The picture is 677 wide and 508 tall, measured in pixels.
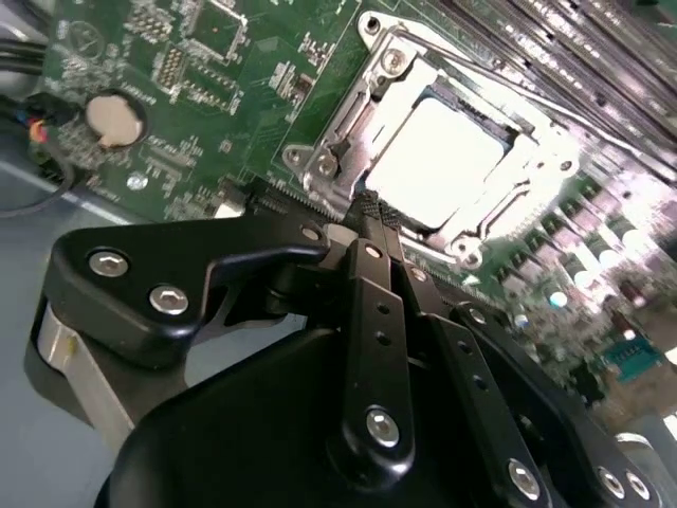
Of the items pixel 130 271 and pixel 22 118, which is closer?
pixel 130 271

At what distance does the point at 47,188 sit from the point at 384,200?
141mm

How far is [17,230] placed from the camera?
0.15m

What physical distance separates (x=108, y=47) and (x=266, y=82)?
0.189 ft

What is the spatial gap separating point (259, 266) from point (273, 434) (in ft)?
0.15

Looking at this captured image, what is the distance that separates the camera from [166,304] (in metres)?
0.07

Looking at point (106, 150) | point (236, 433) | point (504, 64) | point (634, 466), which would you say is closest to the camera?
point (236, 433)

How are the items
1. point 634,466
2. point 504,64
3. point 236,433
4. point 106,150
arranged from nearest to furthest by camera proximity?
point 236,433 → point 634,466 → point 504,64 → point 106,150

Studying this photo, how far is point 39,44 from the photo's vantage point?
163mm

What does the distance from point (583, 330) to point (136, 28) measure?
0.799 feet

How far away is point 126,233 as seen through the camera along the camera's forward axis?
0.267ft

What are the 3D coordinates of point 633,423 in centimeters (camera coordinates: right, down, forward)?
(15.0, 8.7, 21.0)

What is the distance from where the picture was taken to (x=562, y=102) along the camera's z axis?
152 mm

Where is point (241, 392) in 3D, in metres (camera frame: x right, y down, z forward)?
(-0.015, 0.022, 0.066)

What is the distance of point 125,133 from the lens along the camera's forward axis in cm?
16.2

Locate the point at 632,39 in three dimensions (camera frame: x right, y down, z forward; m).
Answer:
(0.099, -0.071, 0.139)

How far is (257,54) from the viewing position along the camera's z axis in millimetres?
149

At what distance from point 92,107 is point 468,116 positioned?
0.461 ft

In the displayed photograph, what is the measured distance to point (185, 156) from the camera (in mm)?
172

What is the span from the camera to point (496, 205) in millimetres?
174

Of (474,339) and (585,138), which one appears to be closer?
(474,339)

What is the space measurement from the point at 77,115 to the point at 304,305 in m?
0.13
